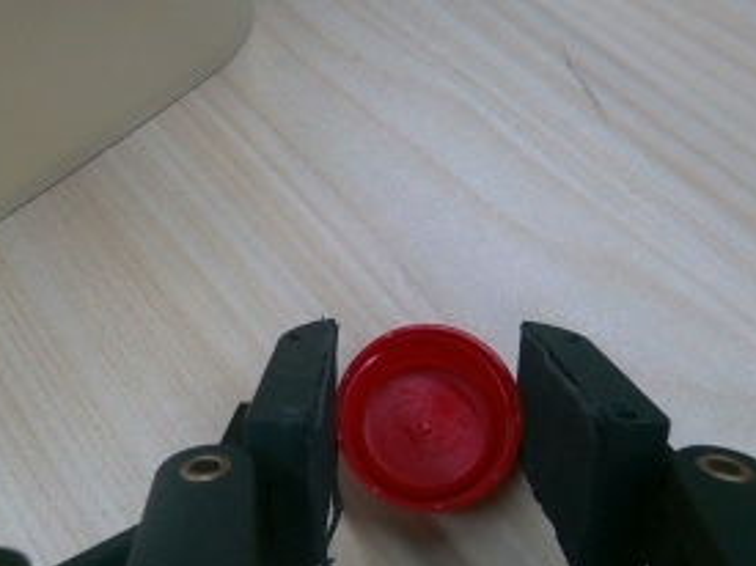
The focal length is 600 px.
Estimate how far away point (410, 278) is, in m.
0.127
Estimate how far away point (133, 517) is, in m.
0.111
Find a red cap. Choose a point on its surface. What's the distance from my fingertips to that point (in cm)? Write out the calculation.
Where the fingertips would meet: at (423, 364), depth ≈ 11.2 cm
Red cap: at (430, 410), depth ≈ 9.2 cm
Ahead = object depth − fingertip depth = 9.2 − 11.2 = -2.0 cm
Right of the fingertips ≈ 0.0 cm
Down from the fingertips ≈ 0.6 cm
Distance = √(ahead² + right² + down²) = √((-2.0)² + 0.0² + 0.6²) = 2.1 cm
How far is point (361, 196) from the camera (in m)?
0.136
